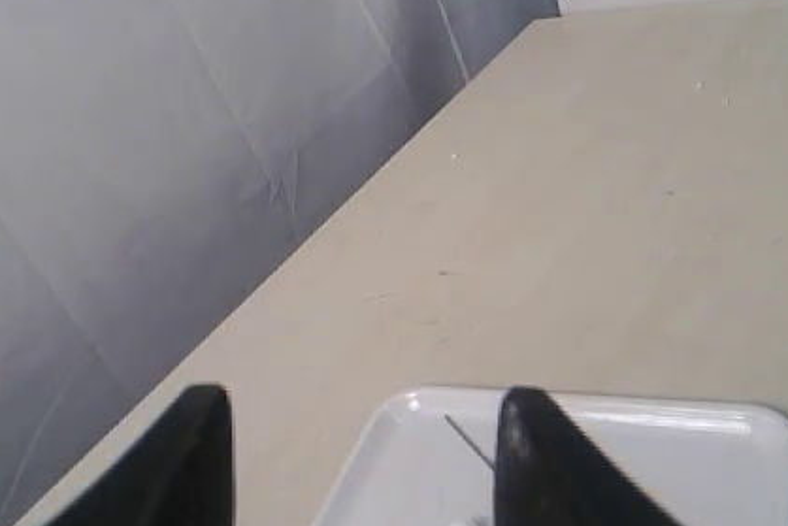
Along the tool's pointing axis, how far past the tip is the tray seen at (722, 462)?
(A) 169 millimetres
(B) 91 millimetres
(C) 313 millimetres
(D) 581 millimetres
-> C
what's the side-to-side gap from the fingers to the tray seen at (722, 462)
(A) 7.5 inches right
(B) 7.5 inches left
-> A
